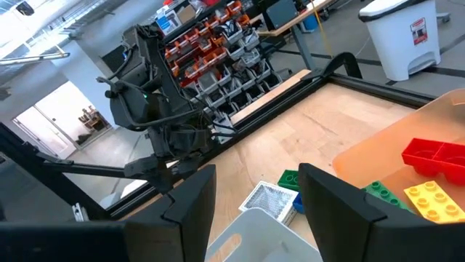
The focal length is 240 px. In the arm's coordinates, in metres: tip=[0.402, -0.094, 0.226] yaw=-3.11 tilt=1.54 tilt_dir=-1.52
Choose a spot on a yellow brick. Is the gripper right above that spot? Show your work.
Yellow brick: pixel (438, 208)
Where the gripper would land: below the picture
Error right in the picture ≈ 0.115 m
Error up in the picture ≈ 0.093 m
Picture right, in the arm's axes = (cos(yaw), sin(yaw)) = (cos(-3.11), sin(-3.11)) = (-1.000, -0.032)
Picture up, in the arm's axes = (-sin(yaw), cos(yaw)) = (0.032, -1.000)
Move = error right · picture right + error up · picture up = 0.115 · (-1.000, -0.032) + 0.093 · (0.032, -1.000) = (-0.112, -0.097) m
Target = tip + move = (0.402, -0.094) + (-0.112, -0.097) = (0.290, -0.191) m
Distance to move = √((-0.112)² + (-0.097)²) = 0.148 m
Lined up (within 0.02 m)? 0.148 ≥ 0.02, so no
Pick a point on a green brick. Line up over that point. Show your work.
Green brick: pixel (288, 180)
Where the gripper would land: below the picture
Error right in the picture ≈ -0.017 m
Error up in the picture ≈ 0.229 m
Picture right, in the arm's axes = (cos(yaw), sin(yaw)) = (cos(-3.11), sin(-3.11)) = (-1.000, -0.032)
Picture up, in the arm's axes = (-sin(yaw), cos(yaw)) = (0.032, -1.000)
Move = error right · picture right + error up · picture up = -0.017 · (-1.000, -0.032) + 0.229 · (0.032, -1.000) = (0.024, -0.228) m
Target = tip + move = (0.402, -0.094) + (0.024, -0.228) = (0.426, -0.322) m
Distance to move = √(0.024² + (-0.228)²) = 0.229 m
Lined up already (within 0.02 m)? 0.229 ≥ 0.02, so no
